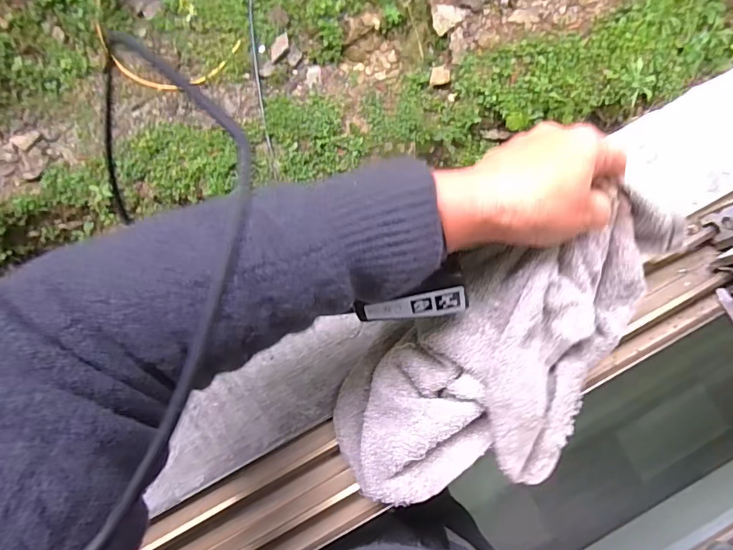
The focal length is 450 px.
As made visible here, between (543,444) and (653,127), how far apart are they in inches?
11.49

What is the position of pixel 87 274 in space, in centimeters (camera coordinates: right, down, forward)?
(-11.4, 0.0, 19.0)

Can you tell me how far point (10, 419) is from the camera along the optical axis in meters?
0.161

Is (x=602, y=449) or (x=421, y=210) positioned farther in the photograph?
(x=602, y=449)

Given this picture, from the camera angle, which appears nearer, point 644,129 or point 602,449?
point 644,129

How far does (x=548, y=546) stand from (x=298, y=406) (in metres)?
1.126

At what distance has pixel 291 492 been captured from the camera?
32.9 cm

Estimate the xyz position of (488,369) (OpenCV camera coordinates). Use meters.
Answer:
(0.079, 0.061, 0.285)

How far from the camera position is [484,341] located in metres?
0.294

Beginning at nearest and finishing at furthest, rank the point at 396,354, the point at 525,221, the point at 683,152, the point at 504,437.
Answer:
the point at 525,221, the point at 504,437, the point at 396,354, the point at 683,152

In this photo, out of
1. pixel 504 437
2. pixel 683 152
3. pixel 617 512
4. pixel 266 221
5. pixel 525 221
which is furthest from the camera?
pixel 617 512

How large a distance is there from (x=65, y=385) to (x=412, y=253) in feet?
0.509

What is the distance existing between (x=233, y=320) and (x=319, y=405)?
16.7 centimetres

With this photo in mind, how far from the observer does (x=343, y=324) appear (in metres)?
0.364

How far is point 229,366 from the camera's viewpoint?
227 millimetres

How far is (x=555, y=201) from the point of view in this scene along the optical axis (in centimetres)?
23.9

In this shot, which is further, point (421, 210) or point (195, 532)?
point (195, 532)

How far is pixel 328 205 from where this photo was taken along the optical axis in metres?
0.217

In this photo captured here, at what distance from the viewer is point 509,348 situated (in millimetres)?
272

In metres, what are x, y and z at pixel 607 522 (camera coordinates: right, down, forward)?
(0.617, 0.635, 1.106)

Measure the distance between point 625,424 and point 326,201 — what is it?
1245 mm

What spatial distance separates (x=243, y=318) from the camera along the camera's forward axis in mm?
208

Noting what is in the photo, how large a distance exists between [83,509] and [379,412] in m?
0.183
